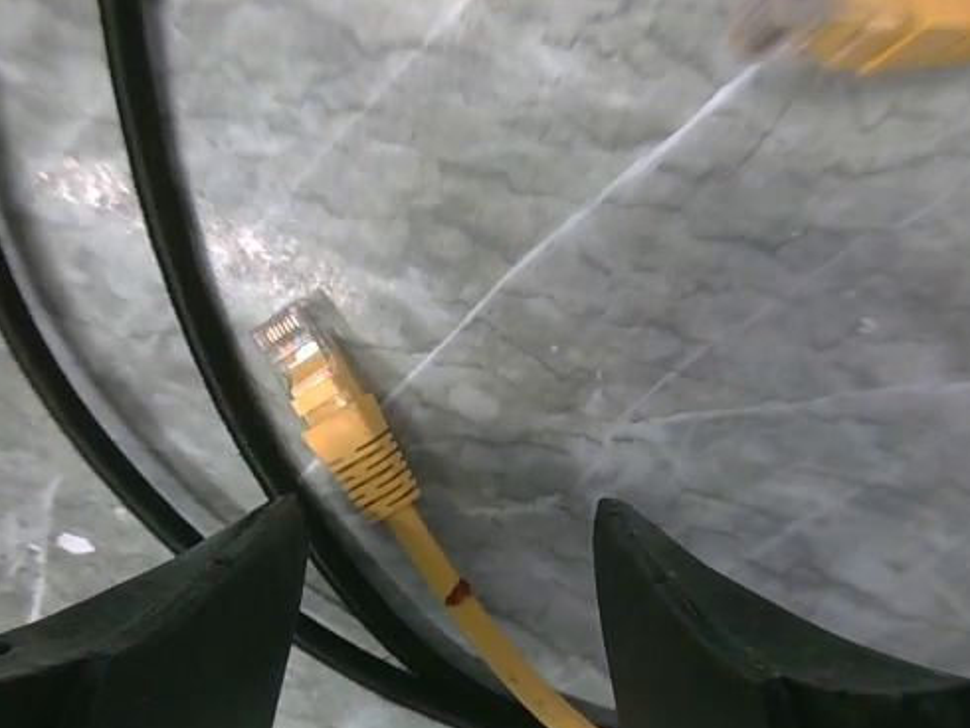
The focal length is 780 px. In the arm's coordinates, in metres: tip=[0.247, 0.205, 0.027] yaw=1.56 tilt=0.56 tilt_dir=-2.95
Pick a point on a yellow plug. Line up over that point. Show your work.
Yellow plug: pixel (927, 14)
Spot straight below the gripper: (456, 493)
Error right in the picture ≈ 0.068 m
Error up in the picture ≈ 0.084 m
Picture right, in the arm's axes = (cos(yaw), sin(yaw)) = (cos(1.56), sin(1.56)) = (0.011, 1.000)
Picture up, in the arm's axes = (-sin(yaw), cos(yaw)) = (-1.000, 0.011)
Move = error right · picture right + error up · picture up = 0.068 · (0.011, 1.000) + 0.084 · (-1.000, 0.011) = (-0.083, 0.069) m
New position = tip + move = (0.247, 0.205) + (-0.083, 0.069) = (0.164, 0.274) m
Distance to move = √((-0.083)² + 0.069²) = 0.108 m
Lined up before the move (within 0.02 m)? 0.108 ≥ 0.02, so no
